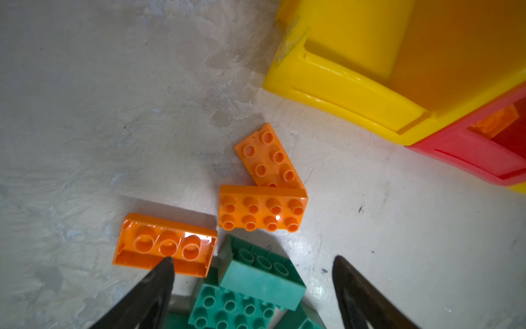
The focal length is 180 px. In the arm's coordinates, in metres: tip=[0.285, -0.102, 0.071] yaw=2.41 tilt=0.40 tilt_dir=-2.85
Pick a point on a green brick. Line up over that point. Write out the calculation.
Green brick: at (258, 273)
Going straight down, the gripper lands at: (238, 224)
Gap right in the picture: about 0.011 m
Gap up in the picture: about -0.028 m
Picture right, in the arm's axes = (cos(yaw), sin(yaw)) = (cos(2.41), sin(2.41)) = (-0.744, 0.668)
Picture up, in the arm's axes = (-sin(yaw), cos(yaw)) = (-0.668, -0.744)
Move = gap right * picture right + gap up * picture up = 0.011 * (-0.744, 0.668) + (-0.028) * (-0.668, -0.744) = (0.011, 0.028) m
Target = tip + move = (0.285, -0.102) + (0.011, 0.028) = (0.296, -0.074) m
Length of the move = sqrt(0.011^2 + 0.028^2) = 0.030 m
Already lined up (within 0.02 m)? 0.030 >= 0.02, so no
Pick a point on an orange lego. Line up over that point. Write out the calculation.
Orange lego: at (152, 239)
Going straight down, the gripper lands at: (238, 224)
Gap right in the picture: about -0.060 m
Gap up in the picture: about -0.005 m
Picture right, in the arm's axes = (cos(yaw), sin(yaw)) = (cos(2.41), sin(2.41)) = (-0.744, 0.668)
Picture up, in the arm's axes = (-sin(yaw), cos(yaw)) = (-0.668, -0.744)
Move = gap right * picture right + gap up * picture up = -0.060 * (-0.744, 0.668) + (-0.005) * (-0.668, -0.744) = (0.048, -0.036) m
Target = tip + move = (0.285, -0.102) + (0.048, -0.036) = (0.333, -0.138) m
Length of the move = sqrt(0.048^2 + (-0.036)^2) = 0.060 m
Already lined up (within 0.02 m)? 0.060 >= 0.02, so no
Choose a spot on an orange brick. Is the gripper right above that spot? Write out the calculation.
Orange brick: at (260, 150)
Going straight down, the gripper lands at: (238, 224)
Gap right in the picture: about 0.018 m
Gap up in the picture: about 0.052 m
Picture right, in the arm's axes = (cos(yaw), sin(yaw)) = (cos(2.41), sin(2.41)) = (-0.744, 0.668)
Picture up, in the arm's axes = (-sin(yaw), cos(yaw)) = (-0.668, -0.744)
Move = gap right * picture right + gap up * picture up = 0.018 * (-0.744, 0.668) + 0.052 * (-0.668, -0.744) = (-0.048, -0.027) m
Target = tip + move = (0.285, -0.102) + (-0.048, -0.027) = (0.237, -0.129) m
Length of the move = sqrt((-0.048)^2 + (-0.027)^2) = 0.055 m
Lined up (within 0.02 m)? 0.055 >= 0.02, so no
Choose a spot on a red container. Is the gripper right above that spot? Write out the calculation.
Red container: at (459, 151)
Going straight down, the gripper lands at: (238, 224)
Gap right in the picture: about 0.168 m
Gap up in the picture: about 0.051 m
Picture right, in the arm's axes = (cos(yaw), sin(yaw)) = (cos(2.41), sin(2.41)) = (-0.744, 0.668)
Picture up, in the arm's axes = (-sin(yaw), cos(yaw)) = (-0.668, -0.744)
Move = gap right * picture right + gap up * picture up = 0.168 * (-0.744, 0.668) + 0.051 * (-0.668, -0.744) = (-0.159, 0.074) m
Target = tip + move = (0.285, -0.102) + (-0.159, 0.074) = (0.126, -0.028) m
Length of the move = sqrt((-0.159)^2 + 0.074^2) = 0.175 m
Lined up (within 0.02 m)? 0.175 >= 0.02, so no
